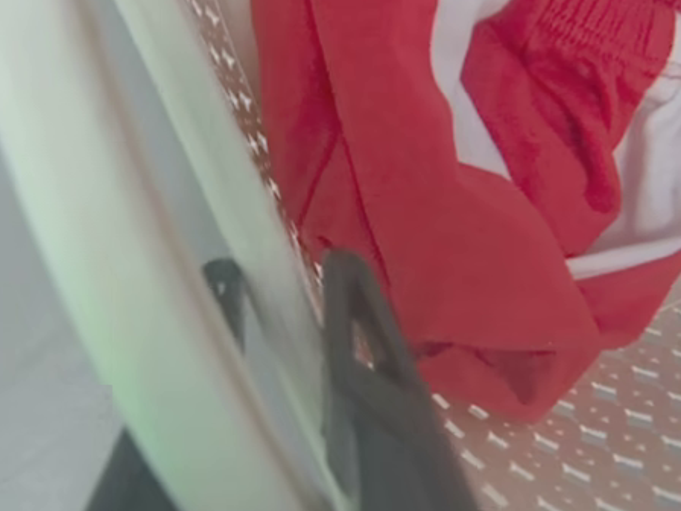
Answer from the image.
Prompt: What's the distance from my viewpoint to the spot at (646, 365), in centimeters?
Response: About 21.8cm.

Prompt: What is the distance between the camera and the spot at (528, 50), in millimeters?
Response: Maybe 188mm.

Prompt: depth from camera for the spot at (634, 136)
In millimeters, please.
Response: It's 193mm away.

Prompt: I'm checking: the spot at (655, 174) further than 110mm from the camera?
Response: yes

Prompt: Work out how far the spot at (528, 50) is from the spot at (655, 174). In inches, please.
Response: The distance is about 1.8in.

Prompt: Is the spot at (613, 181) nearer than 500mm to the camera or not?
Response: yes

